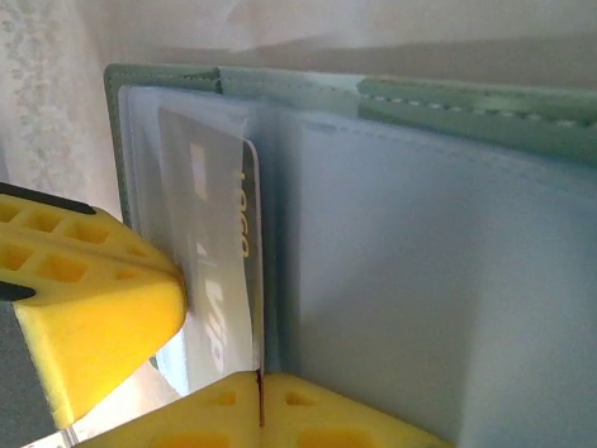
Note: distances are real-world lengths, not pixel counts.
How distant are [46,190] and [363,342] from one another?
13.09 inches

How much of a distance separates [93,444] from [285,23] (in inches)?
2.84

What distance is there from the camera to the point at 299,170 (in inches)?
3.16

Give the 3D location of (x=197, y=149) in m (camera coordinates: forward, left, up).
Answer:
(0.099, 0.020, 0.015)

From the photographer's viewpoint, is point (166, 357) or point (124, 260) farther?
point (166, 357)

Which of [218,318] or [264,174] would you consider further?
[218,318]

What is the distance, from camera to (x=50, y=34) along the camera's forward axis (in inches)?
9.39

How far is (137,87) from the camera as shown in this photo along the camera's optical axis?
121 millimetres

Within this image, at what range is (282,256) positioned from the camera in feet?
0.292

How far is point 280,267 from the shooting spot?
90 millimetres

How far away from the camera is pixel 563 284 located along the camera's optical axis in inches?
2.01

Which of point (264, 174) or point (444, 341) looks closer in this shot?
point (444, 341)

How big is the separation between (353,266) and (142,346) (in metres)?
0.068

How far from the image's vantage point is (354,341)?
0.078 m

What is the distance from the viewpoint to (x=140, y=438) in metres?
0.066

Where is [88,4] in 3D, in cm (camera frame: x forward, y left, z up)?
(17.6, 7.8, 8.2)

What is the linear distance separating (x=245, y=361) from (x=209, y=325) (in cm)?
1.7

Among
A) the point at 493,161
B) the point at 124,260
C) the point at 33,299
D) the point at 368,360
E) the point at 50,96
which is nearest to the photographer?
the point at 493,161

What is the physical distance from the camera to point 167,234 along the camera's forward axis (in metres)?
0.125

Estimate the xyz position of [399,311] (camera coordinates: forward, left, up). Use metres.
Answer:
(0.069, -0.014, -0.012)

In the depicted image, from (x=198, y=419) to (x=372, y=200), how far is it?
4.0cm

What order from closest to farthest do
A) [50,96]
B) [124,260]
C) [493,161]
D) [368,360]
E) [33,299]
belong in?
1. [493,161]
2. [368,360]
3. [33,299]
4. [124,260]
5. [50,96]

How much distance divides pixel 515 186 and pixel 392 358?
3.2cm
